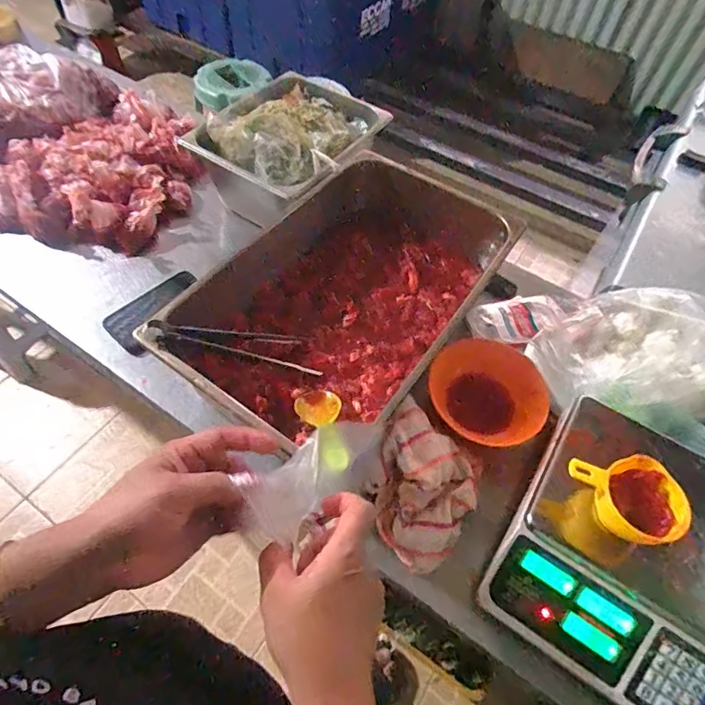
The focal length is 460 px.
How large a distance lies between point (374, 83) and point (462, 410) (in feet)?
6.59

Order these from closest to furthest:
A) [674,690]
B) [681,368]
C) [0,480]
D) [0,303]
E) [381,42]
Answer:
[674,690] < [681,368] < [0,480] < [0,303] < [381,42]

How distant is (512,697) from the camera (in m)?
1.11

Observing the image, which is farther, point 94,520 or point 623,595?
point 623,595

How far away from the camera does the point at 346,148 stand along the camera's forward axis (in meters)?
0.83

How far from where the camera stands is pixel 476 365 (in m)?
0.73

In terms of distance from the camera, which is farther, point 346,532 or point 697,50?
point 697,50

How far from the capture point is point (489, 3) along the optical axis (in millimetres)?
2135

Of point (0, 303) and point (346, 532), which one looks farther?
point (0, 303)

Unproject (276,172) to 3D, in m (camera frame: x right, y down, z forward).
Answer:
(-0.128, -0.303, 0.773)

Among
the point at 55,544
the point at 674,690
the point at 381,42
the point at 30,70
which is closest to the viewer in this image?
the point at 55,544

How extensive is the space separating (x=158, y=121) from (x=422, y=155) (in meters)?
1.46

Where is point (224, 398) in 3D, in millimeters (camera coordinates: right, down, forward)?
(-147, 52, 530)

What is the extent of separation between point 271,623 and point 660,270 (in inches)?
38.04

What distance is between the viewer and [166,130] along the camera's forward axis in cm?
91.3

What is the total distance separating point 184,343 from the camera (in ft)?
1.97

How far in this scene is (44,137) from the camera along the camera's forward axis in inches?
34.72

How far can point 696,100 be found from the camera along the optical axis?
1187 mm

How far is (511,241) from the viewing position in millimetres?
708

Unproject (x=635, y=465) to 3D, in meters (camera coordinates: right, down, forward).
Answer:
(0.323, 0.128, 0.523)

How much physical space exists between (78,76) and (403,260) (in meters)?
0.78

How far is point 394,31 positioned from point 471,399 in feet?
6.48

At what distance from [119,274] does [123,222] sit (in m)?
0.09
